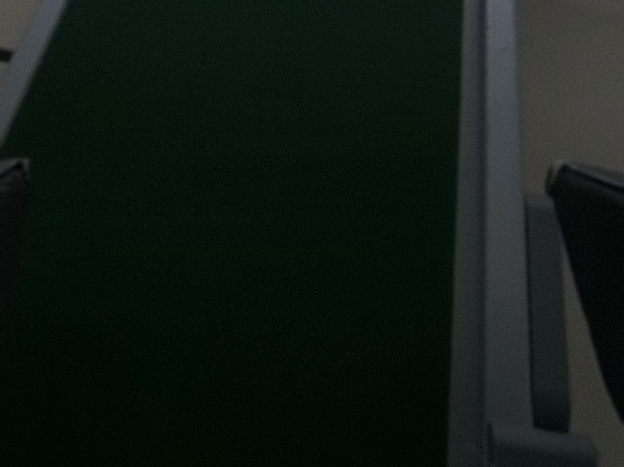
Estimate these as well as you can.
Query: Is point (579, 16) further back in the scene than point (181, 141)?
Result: yes
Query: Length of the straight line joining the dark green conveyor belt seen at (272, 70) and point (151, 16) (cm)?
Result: 3.2
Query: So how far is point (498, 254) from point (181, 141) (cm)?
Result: 6.1
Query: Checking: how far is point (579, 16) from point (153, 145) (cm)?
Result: 14.0
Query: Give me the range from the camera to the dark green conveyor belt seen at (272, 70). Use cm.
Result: 15.2
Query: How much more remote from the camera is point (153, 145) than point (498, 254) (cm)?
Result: 2.8
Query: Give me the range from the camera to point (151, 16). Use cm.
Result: 16.2
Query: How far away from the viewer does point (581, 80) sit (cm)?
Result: 21.2
